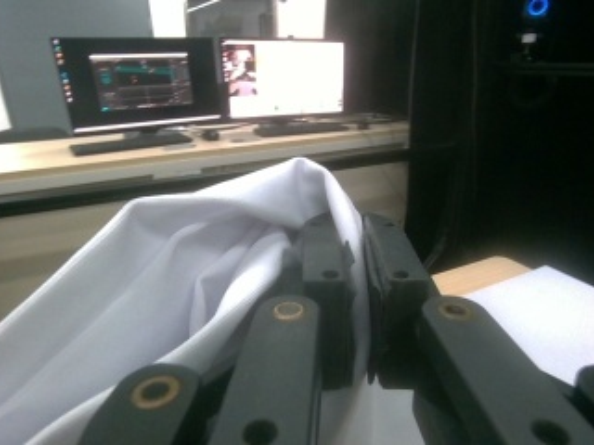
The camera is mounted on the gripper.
- How far into the scene is the wooden desk at x=28, y=173, counting from the camera (meters)? Roughly is fine.
- 1.3 metres.
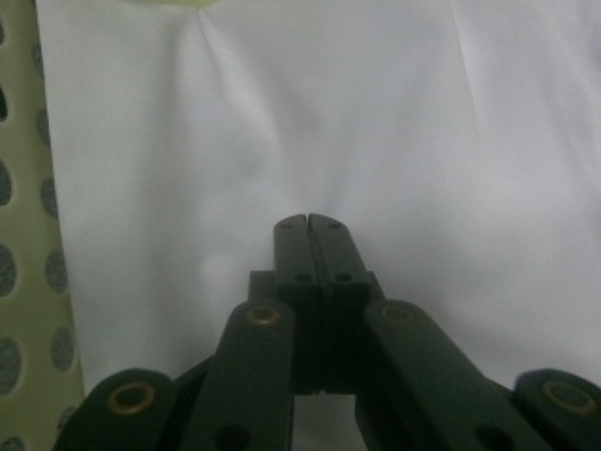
- How far into the scene is the spot at x=547, y=179, counting from the camera (meters)? Roughly is fine.
- 0.1 metres.
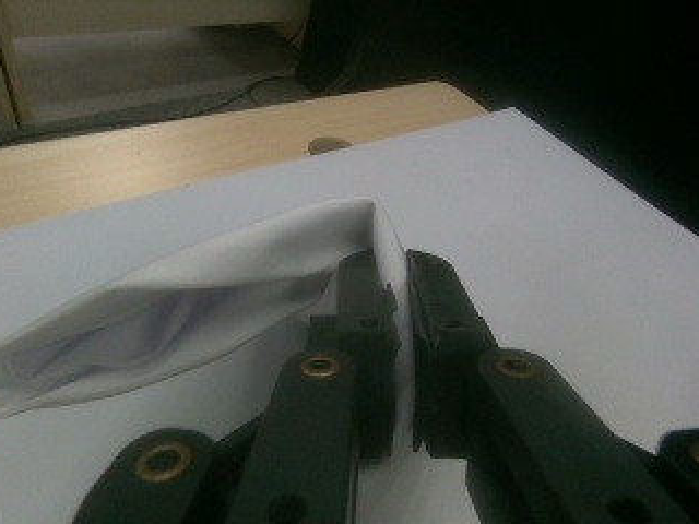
- How far into the scene is the spot at x=199, y=230, counting from the camera (meters)? Roughly is fine.
- 0.3 metres.
